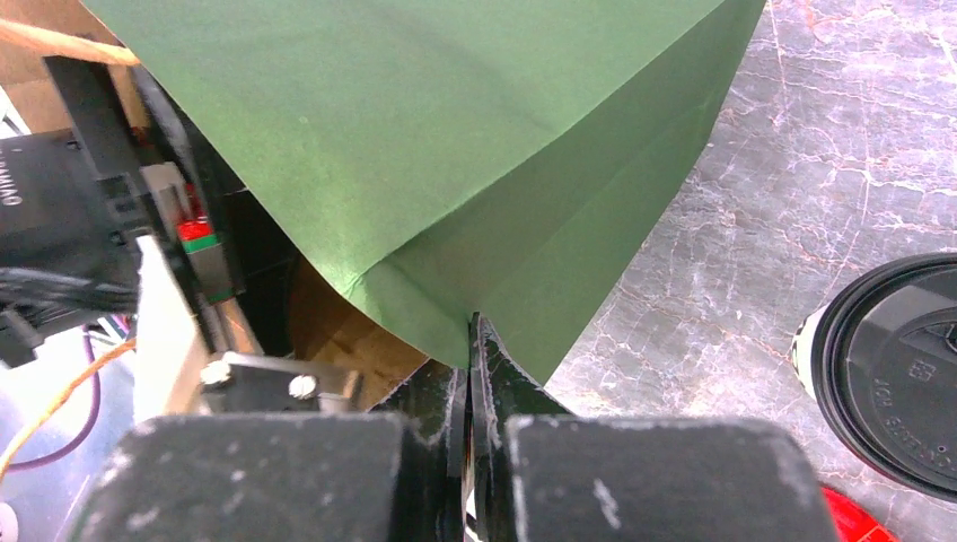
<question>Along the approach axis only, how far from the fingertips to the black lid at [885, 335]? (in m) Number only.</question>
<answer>0.011</answer>
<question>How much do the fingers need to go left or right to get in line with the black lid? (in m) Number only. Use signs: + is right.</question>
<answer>0.149</answer>
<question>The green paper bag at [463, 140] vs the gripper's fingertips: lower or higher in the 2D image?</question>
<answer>higher</answer>
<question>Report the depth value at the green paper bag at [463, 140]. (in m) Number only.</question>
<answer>0.119</answer>
